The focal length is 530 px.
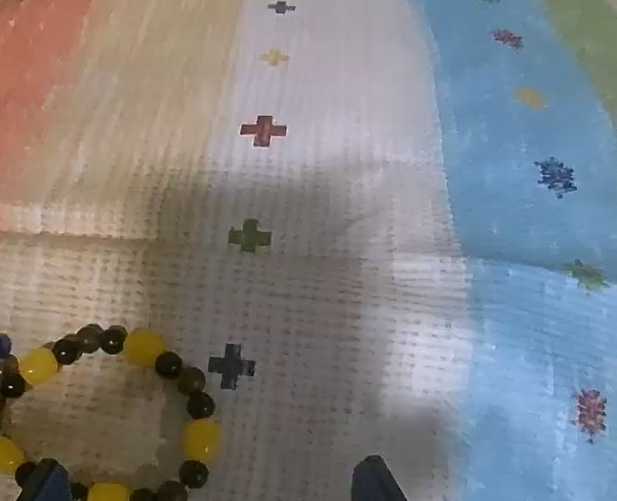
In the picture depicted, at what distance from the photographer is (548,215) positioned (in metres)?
0.227

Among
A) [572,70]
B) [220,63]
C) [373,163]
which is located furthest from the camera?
[572,70]

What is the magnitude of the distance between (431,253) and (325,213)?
0.045 m

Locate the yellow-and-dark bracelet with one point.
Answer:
(123, 419)

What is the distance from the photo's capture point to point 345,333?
0.186 m

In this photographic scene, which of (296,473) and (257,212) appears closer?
(296,473)

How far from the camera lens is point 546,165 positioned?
0.246 metres

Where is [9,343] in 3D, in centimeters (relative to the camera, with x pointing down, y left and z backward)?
(3.2, 11.2, -17.3)

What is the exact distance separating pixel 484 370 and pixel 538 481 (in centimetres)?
4.6

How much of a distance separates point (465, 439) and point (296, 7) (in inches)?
10.04

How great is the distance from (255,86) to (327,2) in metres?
0.097

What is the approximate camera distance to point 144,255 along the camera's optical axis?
7.75 inches

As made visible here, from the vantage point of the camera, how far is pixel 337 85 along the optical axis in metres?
0.258

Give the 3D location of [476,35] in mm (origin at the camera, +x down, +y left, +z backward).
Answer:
(-139, -109, -304)

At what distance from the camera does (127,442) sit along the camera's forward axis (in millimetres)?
160

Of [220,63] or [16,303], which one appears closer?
[16,303]

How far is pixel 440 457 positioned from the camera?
0.167 m

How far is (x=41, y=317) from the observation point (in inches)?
7.06
